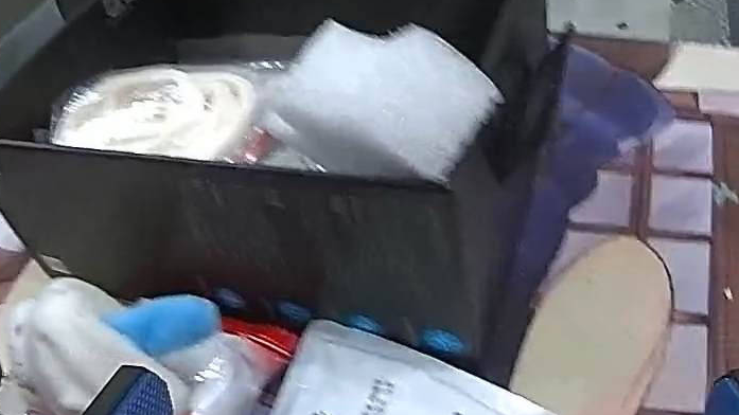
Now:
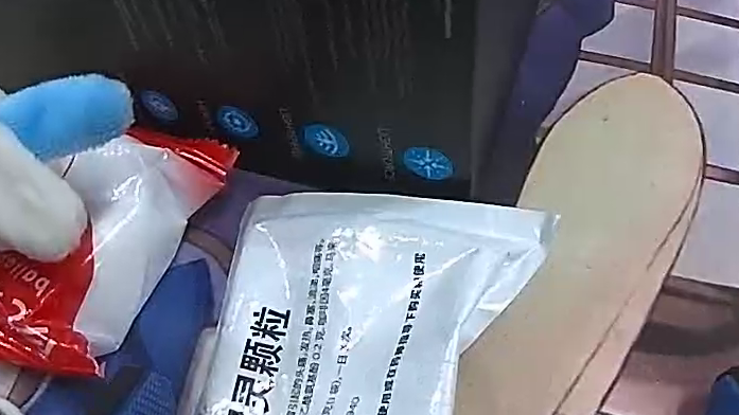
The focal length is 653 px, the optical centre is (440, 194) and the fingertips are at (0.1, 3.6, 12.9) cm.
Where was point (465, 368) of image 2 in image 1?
out of view
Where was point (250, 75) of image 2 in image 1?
[305, 285]
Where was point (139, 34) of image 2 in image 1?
[213, 251]
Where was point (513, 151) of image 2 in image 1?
[513, 318]
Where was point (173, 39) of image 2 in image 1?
[241, 257]
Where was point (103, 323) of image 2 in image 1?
out of view
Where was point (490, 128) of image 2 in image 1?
[492, 305]
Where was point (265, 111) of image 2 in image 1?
[317, 306]
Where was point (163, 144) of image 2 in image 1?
[238, 330]
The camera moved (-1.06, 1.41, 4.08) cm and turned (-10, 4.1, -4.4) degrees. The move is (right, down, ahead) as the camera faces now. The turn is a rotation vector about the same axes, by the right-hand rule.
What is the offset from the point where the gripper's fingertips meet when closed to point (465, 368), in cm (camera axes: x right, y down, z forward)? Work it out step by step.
Same point in image 1: out of view, so can't triangulate
Estimated depth ≈ 12.2 cm
Right of the camera = (x − centre x) × depth ÷ focal length = (465 − 440) × 12.2 ÷ 653 = 0.5 cm
Down from the camera = (y − centre y) × depth ÷ focal length = (368 − 194) × 12.2 ÷ 653 = 3.3 cm
Offset = (right, down, depth) − fingertips = (0.5, 3.3, 12.2) − (0.1, 3.6, 12.9) = (0.4, -0.3, -0.7) cm
Between the fingers? yes
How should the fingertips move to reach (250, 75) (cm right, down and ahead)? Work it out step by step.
Same point in image 1: (305, 285)
Lens distortion: too large to triangulate
Estimated depth ≈ 12.1 cm
Right of the camera ≈ -3.7 cm
Down from the camera ≈ -2.3 cm
Offset = (right, down, depth) − fingertips = (-3.7, -2.3, 12.1) − (0.1, 3.6, 12.9) = (-3.8, -5.9, -0.8) cm
Between the fingers? no
